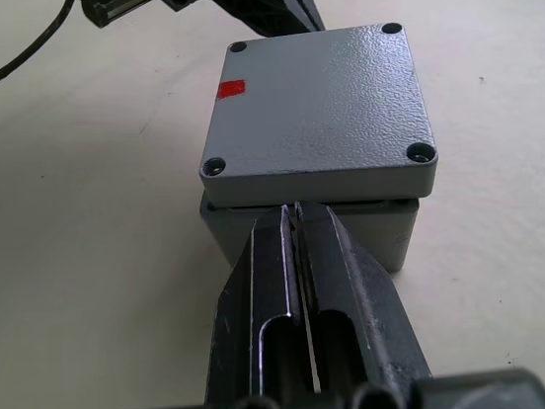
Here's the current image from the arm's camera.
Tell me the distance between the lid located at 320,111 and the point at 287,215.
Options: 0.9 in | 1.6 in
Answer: 1.6 in
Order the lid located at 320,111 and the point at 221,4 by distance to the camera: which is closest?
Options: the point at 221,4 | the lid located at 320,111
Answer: the lid located at 320,111
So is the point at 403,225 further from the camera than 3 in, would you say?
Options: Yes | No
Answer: Yes
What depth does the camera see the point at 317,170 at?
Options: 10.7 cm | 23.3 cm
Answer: 10.7 cm
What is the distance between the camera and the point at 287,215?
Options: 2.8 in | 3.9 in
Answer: 3.9 in
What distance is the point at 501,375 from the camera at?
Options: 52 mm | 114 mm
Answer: 52 mm
